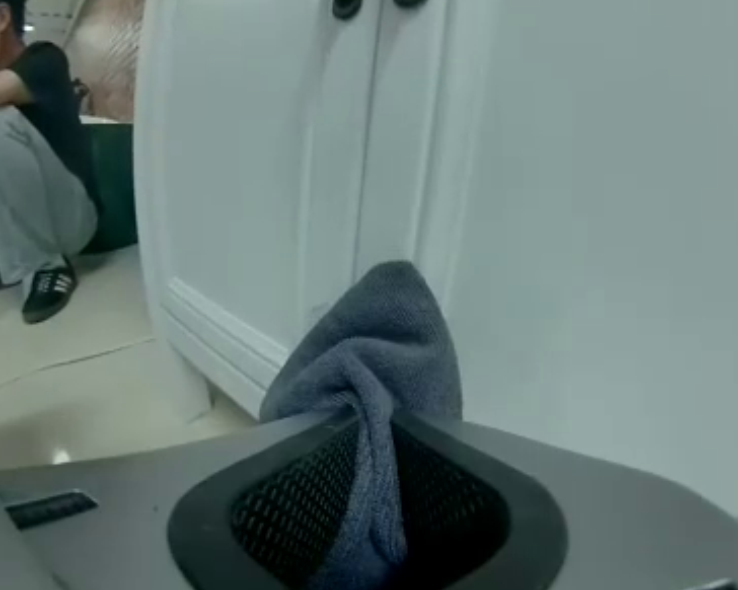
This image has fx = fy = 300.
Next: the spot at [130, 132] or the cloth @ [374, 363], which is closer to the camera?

The cloth @ [374, 363].

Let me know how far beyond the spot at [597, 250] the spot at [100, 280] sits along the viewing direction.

29 inches.

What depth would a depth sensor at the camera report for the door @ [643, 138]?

3 inches.

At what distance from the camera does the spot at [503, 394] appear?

5 inches.

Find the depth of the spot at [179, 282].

12 inches.

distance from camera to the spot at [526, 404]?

5 inches.

